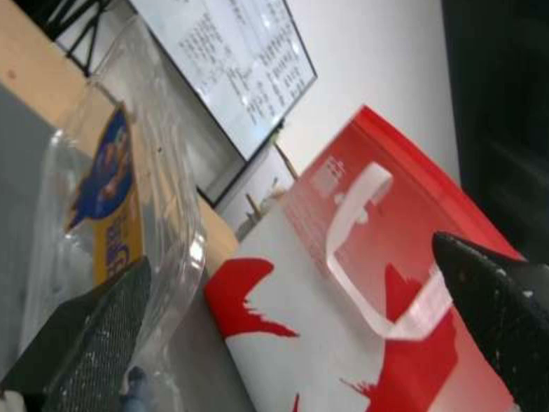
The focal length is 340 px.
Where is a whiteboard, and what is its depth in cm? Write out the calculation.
Pixel: (224, 25)
Opposite edges: (182, 73), (283, 0)
Apparent span = √((283 − 182)² + (73 − 0)²) = 125 px
Actual span ≈ 89.8 cm
Distance from the camera = focal length × actual span / apparent span = 340 × 89.8 / 125 = 244.3 cm
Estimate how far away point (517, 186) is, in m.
4.24
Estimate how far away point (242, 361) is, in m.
0.42
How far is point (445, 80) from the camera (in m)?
3.85
